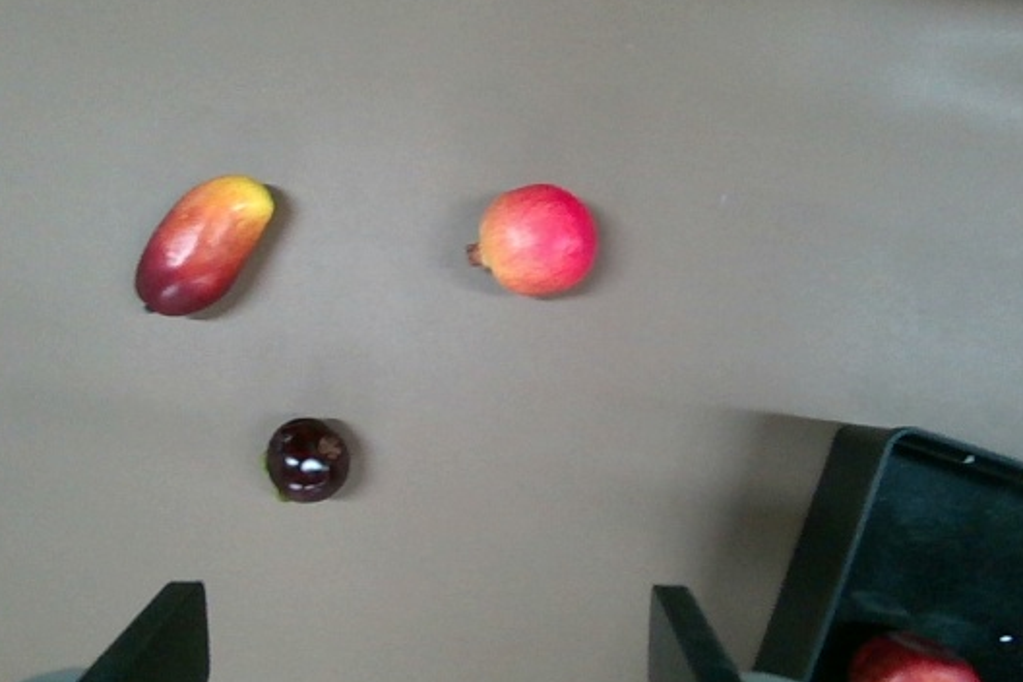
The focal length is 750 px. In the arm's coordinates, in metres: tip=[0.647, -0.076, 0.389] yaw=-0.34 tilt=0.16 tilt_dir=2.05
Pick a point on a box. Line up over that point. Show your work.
Box: at (847, 524)
Where the gripper would land: (525, 434)
Offset right in the picture ≈ 0.197 m
Offset up in the picture ≈ -0.047 m
Picture right, in the arm's axes = (cos(yaw), sin(yaw)) = (cos(-0.34), sin(-0.34)) = (0.943, -0.333)
Picture up, in the arm's axes = (-sin(yaw), cos(yaw)) = (0.333, 0.943)
Move = offset right × picture right + offset up × picture up = 0.197 × (0.943, -0.333) + (-0.047) × (0.333, 0.943) = (0.170, -0.110) m
Target = tip + move = (0.647, -0.076) + (0.170, -0.110) = (0.817, -0.186) m
Length of the move = √(0.170² + (-0.110)²) = 0.202 m
Already lined up (within 0.02 m)? 0.202 ≥ 0.02, so no
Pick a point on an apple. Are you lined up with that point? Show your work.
Apple: at (911, 681)
Where the gripper would land: (525, 434)
Offset right in the picture ≈ 0.241 m
Offset up in the picture ≈ -0.149 m
Picture right, in the arm's axes = (cos(yaw), sin(yaw)) = (cos(-0.34), sin(-0.34)) = (0.943, -0.333)
Picture up, in the arm's axes = (-sin(yaw), cos(yaw)) = (0.333, 0.943)
Move = offset right × picture right + offset up × picture up = 0.241 × (0.943, -0.333) + (-0.149) × (0.333, 0.943) = (0.178, -0.221) m
Target = tip + move = (0.647, -0.076) + (0.178, -0.221) = (0.825, -0.297) m
Length of the move = √(0.178² + (-0.221)²) = 0.284 m
Lined up (within 0.02 m)? 0.284 ≥ 0.02, so no
